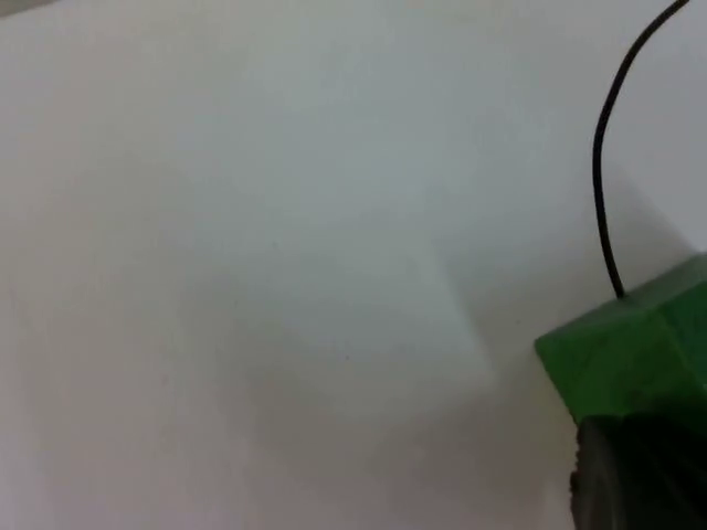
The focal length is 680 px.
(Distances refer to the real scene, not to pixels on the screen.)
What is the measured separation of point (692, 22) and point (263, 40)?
0.387ft

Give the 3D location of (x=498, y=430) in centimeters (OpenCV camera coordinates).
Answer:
(3.2, 3.5, 15.5)

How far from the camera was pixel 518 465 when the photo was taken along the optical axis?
0.15m

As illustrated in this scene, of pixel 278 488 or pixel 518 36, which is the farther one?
pixel 518 36

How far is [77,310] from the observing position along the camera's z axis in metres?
0.15

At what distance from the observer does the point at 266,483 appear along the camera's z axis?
0.479 ft

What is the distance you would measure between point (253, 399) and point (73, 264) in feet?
0.16

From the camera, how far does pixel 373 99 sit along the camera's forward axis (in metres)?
0.17

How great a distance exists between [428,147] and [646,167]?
0.188 ft

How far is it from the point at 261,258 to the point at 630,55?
0.11m

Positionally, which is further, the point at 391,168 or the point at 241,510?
the point at 391,168

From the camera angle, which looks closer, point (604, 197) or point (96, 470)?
point (96, 470)

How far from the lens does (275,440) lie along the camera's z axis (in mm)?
148

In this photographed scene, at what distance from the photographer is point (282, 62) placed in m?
0.17

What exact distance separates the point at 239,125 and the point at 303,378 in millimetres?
63

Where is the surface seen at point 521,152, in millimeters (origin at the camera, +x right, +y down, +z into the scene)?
(42, -32, 173)

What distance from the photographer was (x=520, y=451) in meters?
0.15

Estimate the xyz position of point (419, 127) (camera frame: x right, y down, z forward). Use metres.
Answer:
(0.015, -0.038, 0.171)

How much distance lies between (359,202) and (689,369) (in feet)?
0.27

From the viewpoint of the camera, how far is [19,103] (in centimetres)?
15.9

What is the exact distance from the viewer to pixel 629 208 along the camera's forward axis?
0.17m
